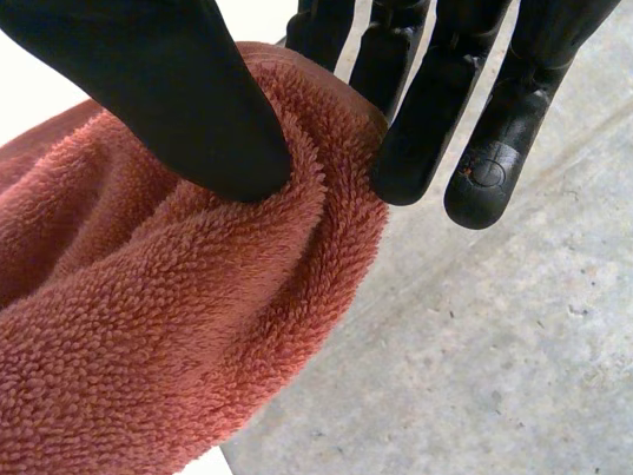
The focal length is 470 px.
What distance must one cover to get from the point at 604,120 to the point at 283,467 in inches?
29.03

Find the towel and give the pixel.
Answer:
(137, 327)

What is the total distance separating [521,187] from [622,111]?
19.8 centimetres

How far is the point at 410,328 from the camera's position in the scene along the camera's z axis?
28.40 inches

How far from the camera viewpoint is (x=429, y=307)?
720 millimetres

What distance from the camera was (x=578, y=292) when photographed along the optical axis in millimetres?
655

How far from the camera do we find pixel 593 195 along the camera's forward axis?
0.681m

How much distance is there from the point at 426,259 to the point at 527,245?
154 mm

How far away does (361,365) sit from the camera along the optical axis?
0.732 meters

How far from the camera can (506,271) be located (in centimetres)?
69.5

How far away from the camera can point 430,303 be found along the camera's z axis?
28.37 inches

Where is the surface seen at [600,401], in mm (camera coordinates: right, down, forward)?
(380, 219, 612)

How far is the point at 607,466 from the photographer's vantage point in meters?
0.592

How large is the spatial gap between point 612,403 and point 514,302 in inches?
6.90

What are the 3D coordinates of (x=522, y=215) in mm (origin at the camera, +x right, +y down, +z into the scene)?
(321, -35, 709)
